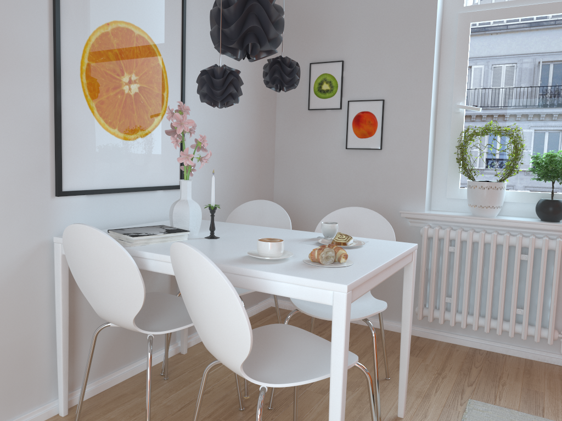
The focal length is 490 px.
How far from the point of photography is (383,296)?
3243 mm

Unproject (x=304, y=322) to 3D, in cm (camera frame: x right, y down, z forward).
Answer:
(26, 81, 333)

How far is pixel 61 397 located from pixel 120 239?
0.76 metres

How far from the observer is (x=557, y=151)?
2.83 metres

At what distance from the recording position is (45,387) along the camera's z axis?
6.70ft

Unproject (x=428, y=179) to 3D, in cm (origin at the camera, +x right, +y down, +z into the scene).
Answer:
(103, -16, 309)

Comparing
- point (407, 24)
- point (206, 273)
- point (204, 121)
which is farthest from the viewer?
point (407, 24)

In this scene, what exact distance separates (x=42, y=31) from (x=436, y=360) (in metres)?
2.56

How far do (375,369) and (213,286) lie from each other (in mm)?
1014

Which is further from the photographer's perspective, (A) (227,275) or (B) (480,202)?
(B) (480,202)

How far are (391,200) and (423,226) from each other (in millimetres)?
261

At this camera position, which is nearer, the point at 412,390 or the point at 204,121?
the point at 412,390

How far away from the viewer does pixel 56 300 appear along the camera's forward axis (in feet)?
6.60

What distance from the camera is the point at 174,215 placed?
6.84 ft

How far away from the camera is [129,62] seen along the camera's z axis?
2.29m

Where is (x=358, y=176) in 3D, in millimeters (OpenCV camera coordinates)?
(617, -194, 3275)

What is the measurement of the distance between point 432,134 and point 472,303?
1080mm

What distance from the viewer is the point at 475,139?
3.05m

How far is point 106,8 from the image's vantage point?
2.16m

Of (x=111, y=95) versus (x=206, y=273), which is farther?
(x=111, y=95)

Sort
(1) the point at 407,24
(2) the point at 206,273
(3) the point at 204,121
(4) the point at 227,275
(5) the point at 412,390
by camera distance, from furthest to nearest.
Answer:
(1) the point at 407,24, (3) the point at 204,121, (5) the point at 412,390, (4) the point at 227,275, (2) the point at 206,273

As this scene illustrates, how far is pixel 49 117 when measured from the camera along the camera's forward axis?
1964 millimetres

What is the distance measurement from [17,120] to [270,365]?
1305 millimetres
